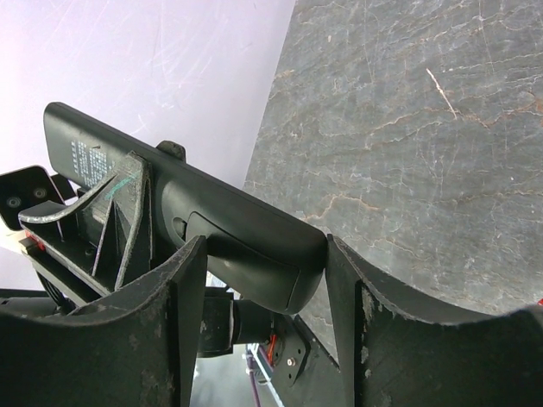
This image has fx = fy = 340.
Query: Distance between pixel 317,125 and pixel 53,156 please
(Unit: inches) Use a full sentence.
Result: From pixel 317,125 to pixel 53,156 it is 14.1in.
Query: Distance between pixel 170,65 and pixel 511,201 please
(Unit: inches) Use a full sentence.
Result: From pixel 170,65 to pixel 511,201 it is 22.4in.
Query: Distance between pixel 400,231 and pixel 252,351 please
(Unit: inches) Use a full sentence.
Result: From pixel 400,231 to pixel 252,351 it is 13.6in.
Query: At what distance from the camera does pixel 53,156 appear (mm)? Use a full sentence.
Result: Looking through the camera, pixel 53,156 is about 204mm away.
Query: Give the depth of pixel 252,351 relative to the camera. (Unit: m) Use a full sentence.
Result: Pixel 252,351 lies at roughly 0.556m from the camera.
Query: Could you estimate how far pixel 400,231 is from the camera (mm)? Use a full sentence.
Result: Pixel 400,231 lies at roughly 339mm from the camera.
